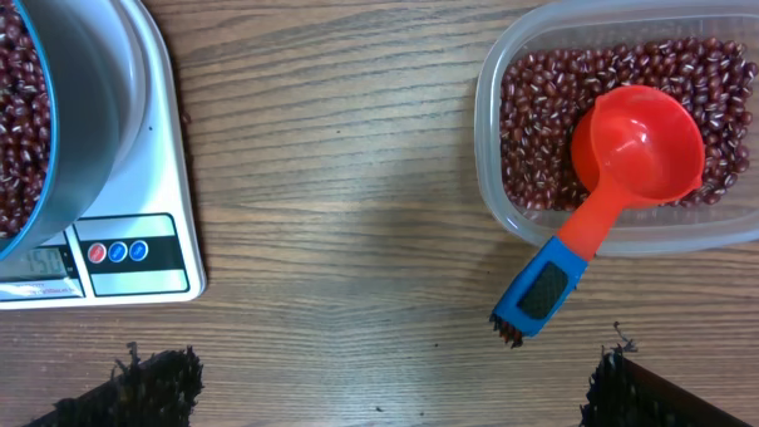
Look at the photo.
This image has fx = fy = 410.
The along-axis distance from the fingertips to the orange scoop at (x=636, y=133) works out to 15.3 cm.
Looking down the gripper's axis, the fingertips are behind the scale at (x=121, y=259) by 15.8 cm.
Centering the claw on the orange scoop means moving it 13.1 cm right and 2.4 cm up.
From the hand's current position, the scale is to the left.
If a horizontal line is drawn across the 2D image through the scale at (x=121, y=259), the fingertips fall below it.
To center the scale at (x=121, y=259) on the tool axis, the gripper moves 18.3 cm left and 5.9 cm down.
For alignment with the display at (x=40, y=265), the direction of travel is left.
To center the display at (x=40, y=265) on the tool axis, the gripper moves 23.8 cm left and 6.5 cm down.
